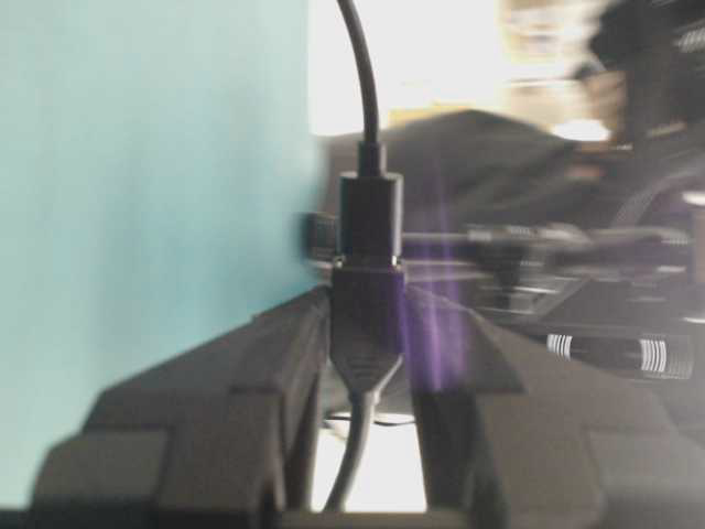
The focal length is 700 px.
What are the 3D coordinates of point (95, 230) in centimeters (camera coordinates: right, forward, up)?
(-10.1, 28.9, 1.2)

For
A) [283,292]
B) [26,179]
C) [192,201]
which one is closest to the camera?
[26,179]

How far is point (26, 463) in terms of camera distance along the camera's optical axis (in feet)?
0.84

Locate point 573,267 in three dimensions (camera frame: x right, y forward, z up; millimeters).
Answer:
(194, 580, -6)

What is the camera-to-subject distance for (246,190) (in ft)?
1.39

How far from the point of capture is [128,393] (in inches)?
3.22

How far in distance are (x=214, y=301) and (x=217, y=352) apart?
295 millimetres

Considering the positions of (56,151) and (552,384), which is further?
(56,151)

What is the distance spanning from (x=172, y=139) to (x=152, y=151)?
1.8 centimetres

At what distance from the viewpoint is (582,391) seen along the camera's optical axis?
3.31 inches

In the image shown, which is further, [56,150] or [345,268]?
[56,150]

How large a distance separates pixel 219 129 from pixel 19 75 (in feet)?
0.48

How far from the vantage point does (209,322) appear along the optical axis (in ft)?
1.26

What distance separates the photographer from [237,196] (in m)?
0.41

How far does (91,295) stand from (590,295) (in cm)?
42.8

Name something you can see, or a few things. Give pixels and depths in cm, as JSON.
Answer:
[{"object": "USB", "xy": [371, 216], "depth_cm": 15.8}]

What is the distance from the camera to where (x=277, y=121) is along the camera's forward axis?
0.46m

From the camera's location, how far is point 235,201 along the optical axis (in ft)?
1.34
